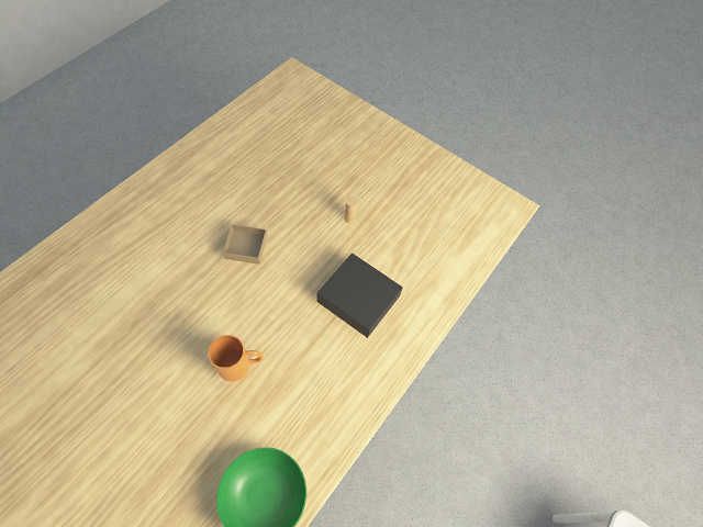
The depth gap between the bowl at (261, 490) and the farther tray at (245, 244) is 283 mm.
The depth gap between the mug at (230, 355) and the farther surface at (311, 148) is 330 mm.
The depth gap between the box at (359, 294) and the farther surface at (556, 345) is 1049 mm.
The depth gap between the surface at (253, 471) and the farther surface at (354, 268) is 197 mm.
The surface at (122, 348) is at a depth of 1121 mm.
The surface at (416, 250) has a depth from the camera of 1303 mm.
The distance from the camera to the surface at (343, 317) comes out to 1175 mm.
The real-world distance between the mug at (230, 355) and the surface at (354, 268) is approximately 365 mm.
